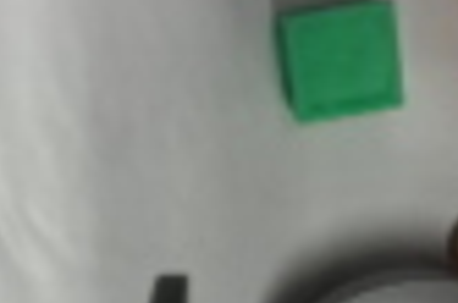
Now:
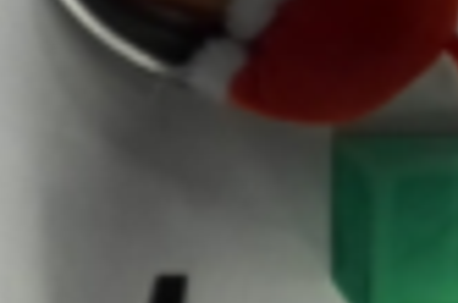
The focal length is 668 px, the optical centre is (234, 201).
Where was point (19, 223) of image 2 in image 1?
out of view
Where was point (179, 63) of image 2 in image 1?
out of view
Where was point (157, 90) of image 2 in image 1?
out of view
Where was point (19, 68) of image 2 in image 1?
out of view
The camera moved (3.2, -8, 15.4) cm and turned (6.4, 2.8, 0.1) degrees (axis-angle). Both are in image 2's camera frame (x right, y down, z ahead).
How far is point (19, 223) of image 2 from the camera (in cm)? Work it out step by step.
Match in image 1: out of view, so can't triangulate
Depth ~ 22.9 cm
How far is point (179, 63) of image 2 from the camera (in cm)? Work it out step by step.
Match in image 1: out of view, so can't triangulate
Depth ~ 17.1 cm
